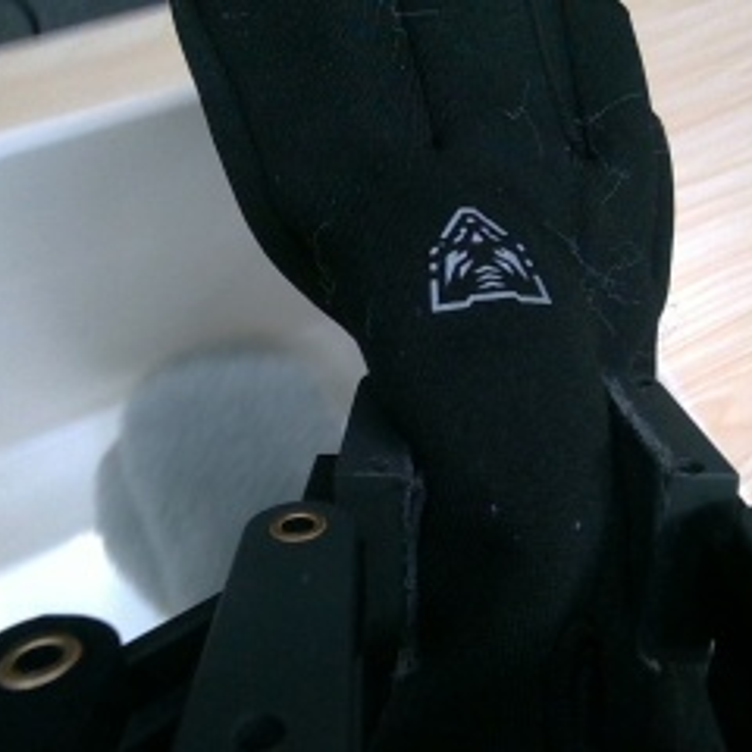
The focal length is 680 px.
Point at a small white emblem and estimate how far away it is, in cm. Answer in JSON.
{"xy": [493, 264], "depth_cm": 8.9}
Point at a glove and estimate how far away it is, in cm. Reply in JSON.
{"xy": [493, 424], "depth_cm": 8.3}
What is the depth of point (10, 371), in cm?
24.3
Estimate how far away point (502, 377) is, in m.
0.085
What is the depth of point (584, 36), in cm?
11.4
